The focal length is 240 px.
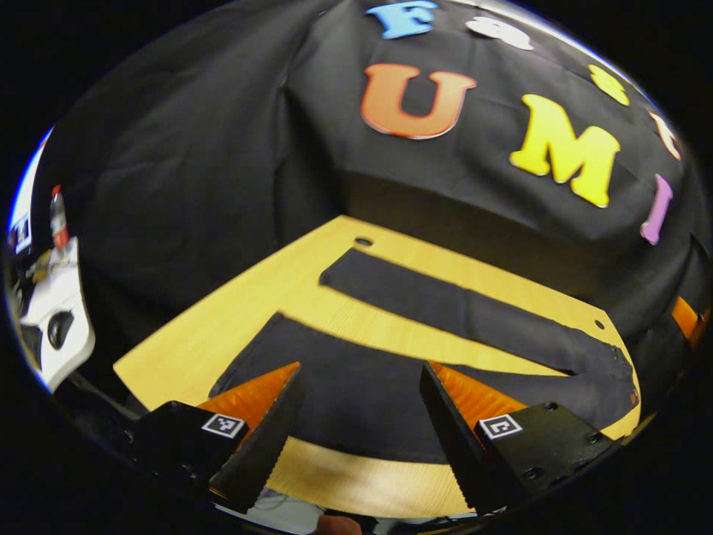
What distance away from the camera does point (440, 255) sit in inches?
26.58

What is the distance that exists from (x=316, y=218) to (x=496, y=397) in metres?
0.82

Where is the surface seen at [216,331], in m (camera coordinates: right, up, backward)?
(-0.181, -0.091, -0.257)

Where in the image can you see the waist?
(610,380)

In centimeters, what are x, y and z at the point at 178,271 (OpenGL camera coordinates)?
(-62.8, -1.2, -66.6)

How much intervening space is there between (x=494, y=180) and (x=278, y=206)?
2.390 ft

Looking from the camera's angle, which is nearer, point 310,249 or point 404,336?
point 404,336

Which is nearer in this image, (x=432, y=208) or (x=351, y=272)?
(x=351, y=272)

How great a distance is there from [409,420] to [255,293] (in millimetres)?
294

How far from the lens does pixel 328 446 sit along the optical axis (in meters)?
0.16

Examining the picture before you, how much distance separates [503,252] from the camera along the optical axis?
66.2 cm

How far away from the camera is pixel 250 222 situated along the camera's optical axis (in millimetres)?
779

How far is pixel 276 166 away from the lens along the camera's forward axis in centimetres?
72.6

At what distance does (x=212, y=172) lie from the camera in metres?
0.58

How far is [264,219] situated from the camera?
0.81 meters

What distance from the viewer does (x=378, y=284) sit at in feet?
1.45

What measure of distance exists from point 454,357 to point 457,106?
717mm

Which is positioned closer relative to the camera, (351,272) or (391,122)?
(351,272)
